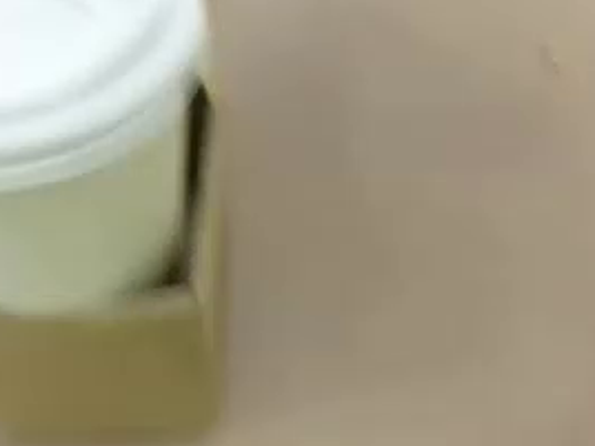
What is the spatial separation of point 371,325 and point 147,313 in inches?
4.80

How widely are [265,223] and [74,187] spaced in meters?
0.18

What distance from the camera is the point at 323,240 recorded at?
1.137 ft

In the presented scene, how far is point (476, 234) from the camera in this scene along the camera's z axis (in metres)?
0.35

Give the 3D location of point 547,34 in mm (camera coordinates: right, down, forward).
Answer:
(146, -110, 448)

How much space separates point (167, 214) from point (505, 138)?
22.6 cm

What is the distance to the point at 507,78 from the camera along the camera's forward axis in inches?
16.52

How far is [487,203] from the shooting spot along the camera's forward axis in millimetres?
366

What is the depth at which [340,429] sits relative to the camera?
294mm

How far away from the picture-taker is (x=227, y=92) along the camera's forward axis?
40.2 cm

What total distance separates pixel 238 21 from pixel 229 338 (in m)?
0.20

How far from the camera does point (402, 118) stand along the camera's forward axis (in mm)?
396

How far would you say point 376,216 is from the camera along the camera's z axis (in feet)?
1.17

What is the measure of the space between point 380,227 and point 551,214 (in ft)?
0.27

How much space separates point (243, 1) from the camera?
1.477 feet

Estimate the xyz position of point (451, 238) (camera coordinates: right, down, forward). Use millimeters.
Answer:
(68, 6, 351)

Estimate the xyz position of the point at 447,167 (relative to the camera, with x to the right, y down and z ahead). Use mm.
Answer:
(71, -27, 377)
